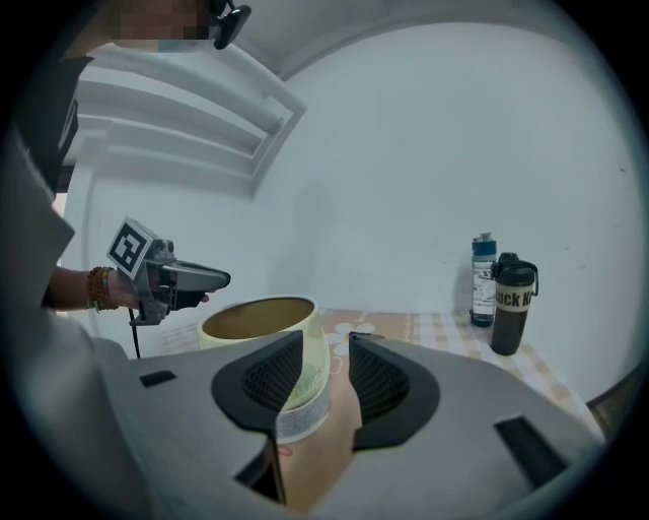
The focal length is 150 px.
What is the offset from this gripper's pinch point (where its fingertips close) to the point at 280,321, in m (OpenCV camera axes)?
(-0.086, 0.081, 0.189)

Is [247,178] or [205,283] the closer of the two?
[205,283]

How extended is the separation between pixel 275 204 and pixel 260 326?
0.740 m

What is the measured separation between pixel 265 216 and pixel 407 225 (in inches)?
31.12

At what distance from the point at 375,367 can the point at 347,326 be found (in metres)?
0.465

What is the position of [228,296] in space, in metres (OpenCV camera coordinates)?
(-0.561, 0.228, 0.788)

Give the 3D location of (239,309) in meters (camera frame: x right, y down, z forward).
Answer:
(-0.163, 0.100, 0.262)

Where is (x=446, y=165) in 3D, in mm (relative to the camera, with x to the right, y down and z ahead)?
(433, -327, 407)

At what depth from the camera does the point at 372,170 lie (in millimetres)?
550

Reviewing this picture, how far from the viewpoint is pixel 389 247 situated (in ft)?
1.790

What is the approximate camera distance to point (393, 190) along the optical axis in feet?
1.700

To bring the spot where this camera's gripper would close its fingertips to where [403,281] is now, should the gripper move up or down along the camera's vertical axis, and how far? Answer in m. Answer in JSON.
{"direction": "down", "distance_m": 0.040}

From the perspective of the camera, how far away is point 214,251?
74.6 cm

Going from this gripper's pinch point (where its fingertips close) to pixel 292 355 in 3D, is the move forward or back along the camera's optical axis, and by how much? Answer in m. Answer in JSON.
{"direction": "back", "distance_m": 0.023}

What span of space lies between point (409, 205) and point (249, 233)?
36.27 inches

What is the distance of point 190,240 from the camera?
0.637 metres

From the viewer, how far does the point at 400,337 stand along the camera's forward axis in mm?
377

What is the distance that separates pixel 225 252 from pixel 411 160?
1019 mm

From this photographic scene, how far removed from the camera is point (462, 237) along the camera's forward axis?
1.345 feet

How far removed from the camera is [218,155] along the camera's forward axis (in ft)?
2.487

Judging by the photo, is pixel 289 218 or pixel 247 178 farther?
pixel 247 178

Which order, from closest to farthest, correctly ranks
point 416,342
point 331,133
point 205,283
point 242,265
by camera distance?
point 205,283
point 416,342
point 331,133
point 242,265

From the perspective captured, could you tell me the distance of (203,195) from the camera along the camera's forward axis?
69.6 centimetres

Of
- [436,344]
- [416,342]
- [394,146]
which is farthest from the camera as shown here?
[394,146]

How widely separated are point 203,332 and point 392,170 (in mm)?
690

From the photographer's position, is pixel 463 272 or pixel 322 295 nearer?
pixel 463 272

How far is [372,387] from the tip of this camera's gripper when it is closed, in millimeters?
55
